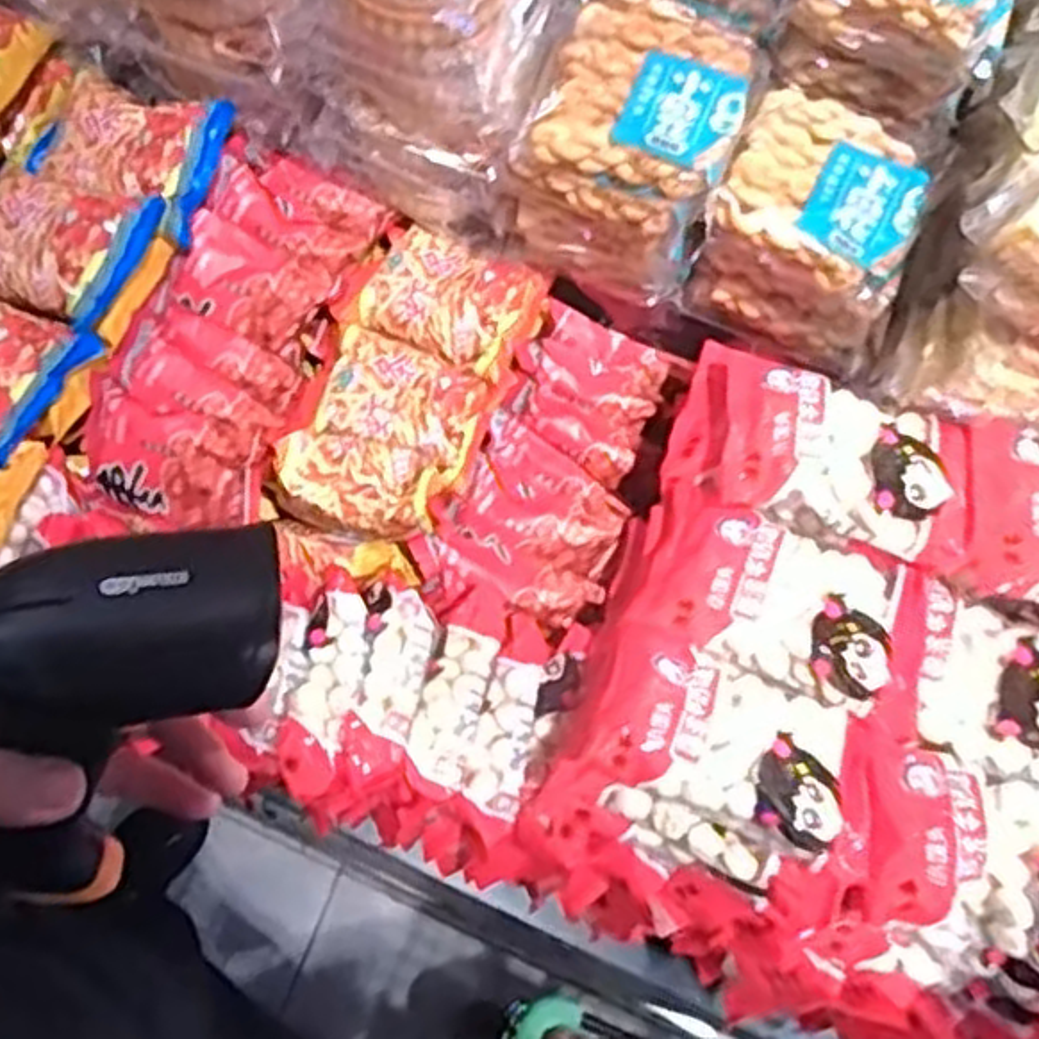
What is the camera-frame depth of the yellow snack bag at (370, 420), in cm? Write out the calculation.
Edges: (409, 345), (327, 528)
True size across the line of sight: about 9.8 cm
Apparent size = sqrt((409 - 327)^2 + (528 - 345)^2) = 201 px
Focal length: about 1100 px
Depth = focal length * true size / apparent size = 1100 * 9.8 / 201 = 53.6 cm
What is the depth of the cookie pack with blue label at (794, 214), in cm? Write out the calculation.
Edges: (864, 113), (755, 343)
True size across the line of sight: about 11.7 cm
Apparent size = sqrt((864 - 755)^2 + (343 - 113)^2) = 255 px
Depth = focal length * true size / apparent size = 1100 * 11.7 / 255 = 50.5 cm
